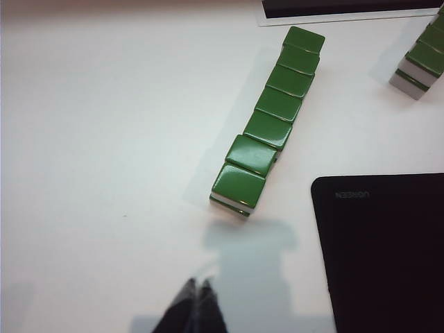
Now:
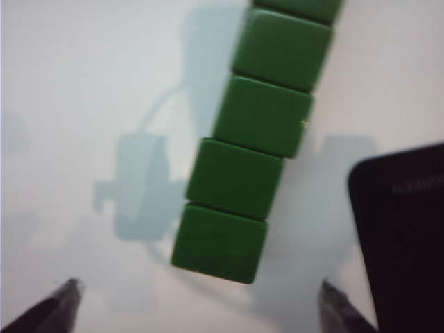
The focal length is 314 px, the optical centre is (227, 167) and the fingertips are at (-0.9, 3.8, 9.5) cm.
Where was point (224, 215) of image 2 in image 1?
[244, 171]
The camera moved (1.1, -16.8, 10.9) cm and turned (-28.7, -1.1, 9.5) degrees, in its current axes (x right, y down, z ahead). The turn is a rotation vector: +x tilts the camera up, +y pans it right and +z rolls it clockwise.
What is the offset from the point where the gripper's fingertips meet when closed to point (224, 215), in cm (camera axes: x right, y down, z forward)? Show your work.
In image 1: (244, 171)
Lens distortion: small
Corrected for the turn = (244, 171) rotated by (28.7, 1.1, -9.5) degrees = (239, -3)
Parallax in y = -3 − 215 = -218 px
Pixels from centre = -3 − 167 = -170 px
Depth = (focal length × move down − pixels from centre × move ahead) / parallax = (314 × (-16.8) − (-170) × 10.9) / (-218) = (-5275.2 − (-1853)) / (-218) = -3422.2 / (-218) = 15.7 cm
Right of the camera = (x − centre x) × depth / focal length = (224 − 227) × 15.7 / 314 = -0.1 cm
Down from the camera = (y − centre y) × depth / focal length = (215 − 167) × 15.7 / 314 = 2.4 cm
Offset = (right, down, depth) − fingertips = (-0.1, 2.4, 15.7) − (-0.9, 3.8, 9.5) = (0.8, -1.4, 6.2) cm
Is that point where the fingertips would close? no
